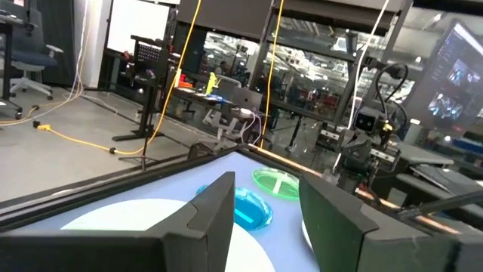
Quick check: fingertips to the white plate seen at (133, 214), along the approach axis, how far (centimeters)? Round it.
19 cm
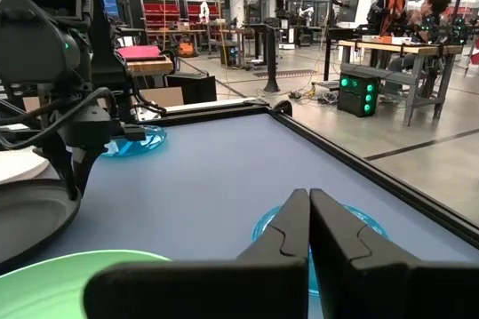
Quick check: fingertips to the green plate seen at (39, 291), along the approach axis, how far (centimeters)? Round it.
11 cm
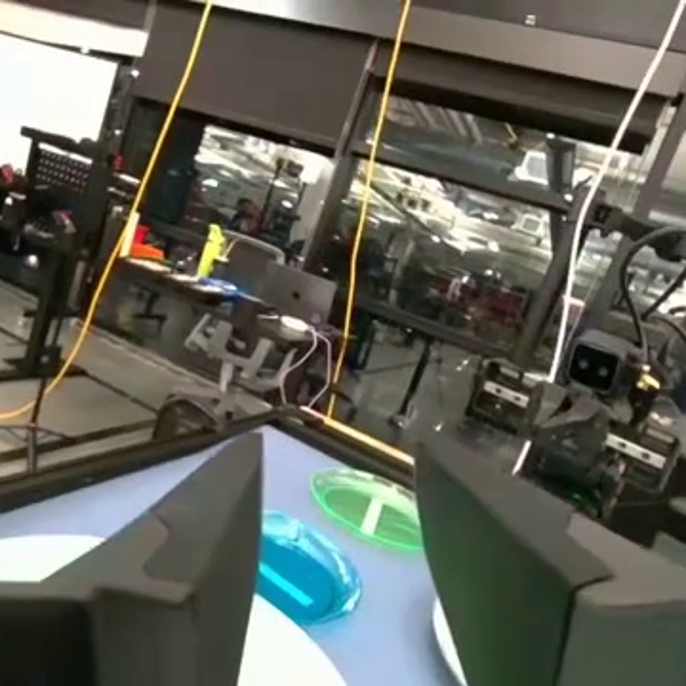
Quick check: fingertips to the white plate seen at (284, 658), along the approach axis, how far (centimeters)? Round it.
17 cm
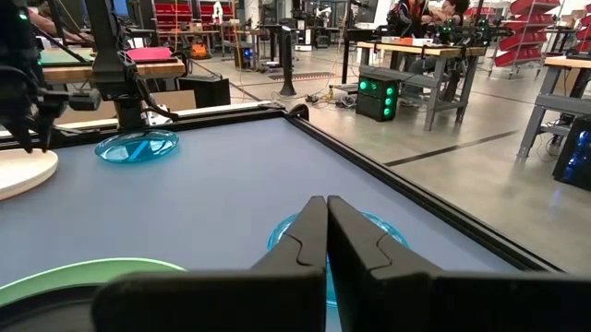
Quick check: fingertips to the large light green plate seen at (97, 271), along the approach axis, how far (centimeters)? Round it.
13 cm
